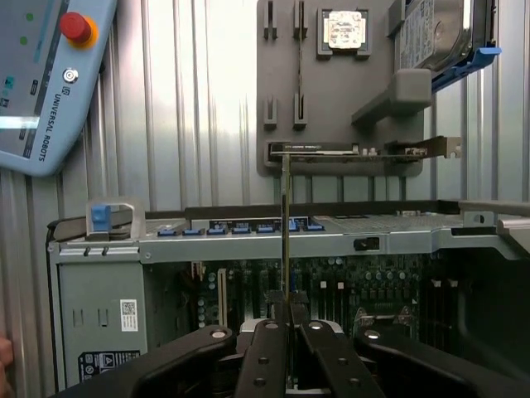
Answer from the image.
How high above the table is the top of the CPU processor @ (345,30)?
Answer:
Measured up from the table, the highest point of the CPU processor @ (345,30) is at 22 millimetres.
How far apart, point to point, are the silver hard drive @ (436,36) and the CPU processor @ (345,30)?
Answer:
distance from the silver hard drive @ (436,36) to the CPU processor @ (345,30) is roughly 119 millimetres
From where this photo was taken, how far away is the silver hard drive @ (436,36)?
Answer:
The z-distance from the camera to the silver hard drive @ (436,36) is 296 millimetres.
